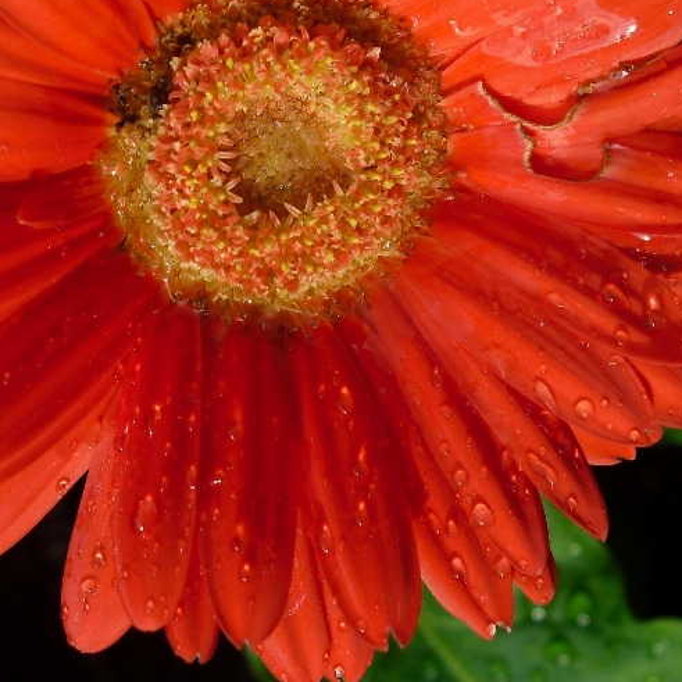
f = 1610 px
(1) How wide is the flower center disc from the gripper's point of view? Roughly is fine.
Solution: 30 millimeters
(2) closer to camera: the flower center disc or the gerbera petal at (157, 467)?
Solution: the gerbera petal
